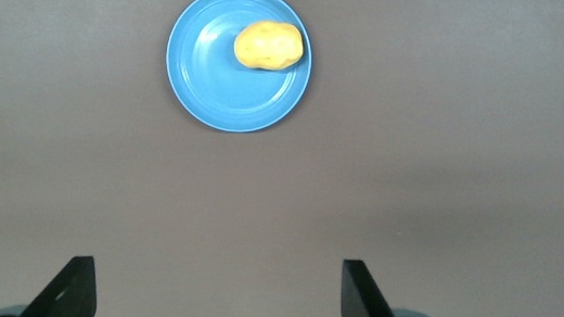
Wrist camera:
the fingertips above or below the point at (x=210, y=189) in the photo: Below
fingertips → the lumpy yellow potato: 0.409 meters
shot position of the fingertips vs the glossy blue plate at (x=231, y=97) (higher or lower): Lower
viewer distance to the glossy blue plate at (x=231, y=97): 0.595 meters
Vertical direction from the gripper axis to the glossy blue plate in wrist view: Up
